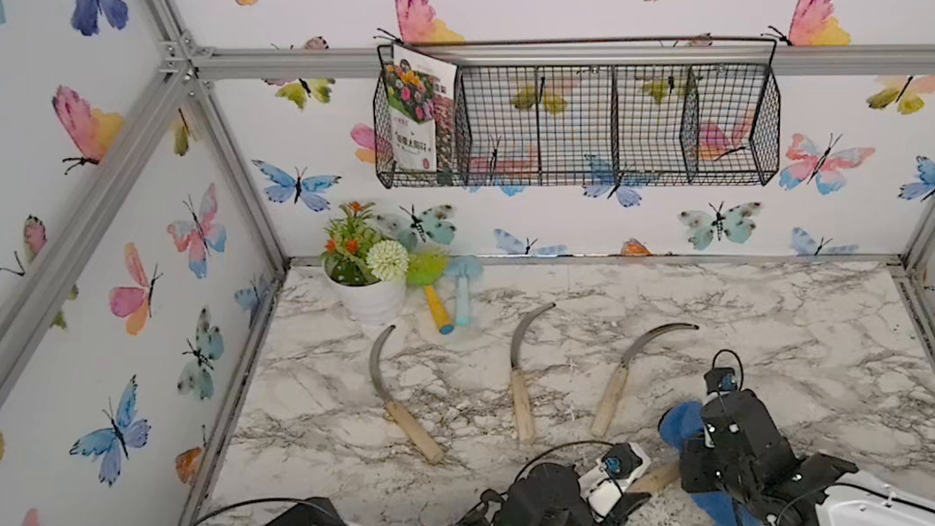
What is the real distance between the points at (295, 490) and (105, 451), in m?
0.239
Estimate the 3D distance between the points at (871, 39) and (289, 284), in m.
1.018
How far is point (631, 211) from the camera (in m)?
1.199
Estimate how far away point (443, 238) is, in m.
1.234
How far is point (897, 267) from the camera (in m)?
1.248
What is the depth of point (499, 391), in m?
1.054
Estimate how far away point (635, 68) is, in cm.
94.6
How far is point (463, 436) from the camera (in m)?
1.003
